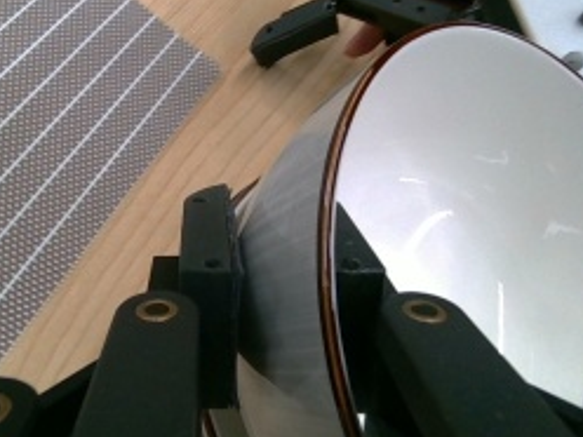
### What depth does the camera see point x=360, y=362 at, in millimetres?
That's 84 millimetres.

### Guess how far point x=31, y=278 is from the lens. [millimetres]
About 164 millimetres.

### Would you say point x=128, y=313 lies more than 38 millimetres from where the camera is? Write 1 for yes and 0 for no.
1

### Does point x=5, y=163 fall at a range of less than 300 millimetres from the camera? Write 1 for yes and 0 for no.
1

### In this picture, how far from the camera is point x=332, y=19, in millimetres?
Its depth is about 223 millimetres.

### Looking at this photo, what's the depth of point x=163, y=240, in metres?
Close to 0.195 metres.

